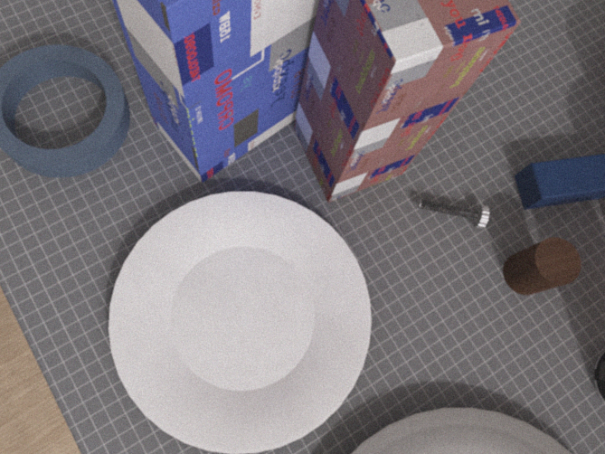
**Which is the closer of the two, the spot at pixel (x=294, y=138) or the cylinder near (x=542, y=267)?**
The cylinder near (x=542, y=267).

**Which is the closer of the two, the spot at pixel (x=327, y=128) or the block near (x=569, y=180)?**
The spot at pixel (x=327, y=128).

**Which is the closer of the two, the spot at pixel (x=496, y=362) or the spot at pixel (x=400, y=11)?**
The spot at pixel (x=400, y=11).

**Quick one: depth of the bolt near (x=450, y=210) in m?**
Around 0.427 metres.

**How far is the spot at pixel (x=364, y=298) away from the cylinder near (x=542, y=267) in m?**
Around 0.130 metres.

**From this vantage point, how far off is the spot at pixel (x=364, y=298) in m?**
Around 0.396 metres.

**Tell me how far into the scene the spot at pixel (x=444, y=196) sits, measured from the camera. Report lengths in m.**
Around 0.444 metres.

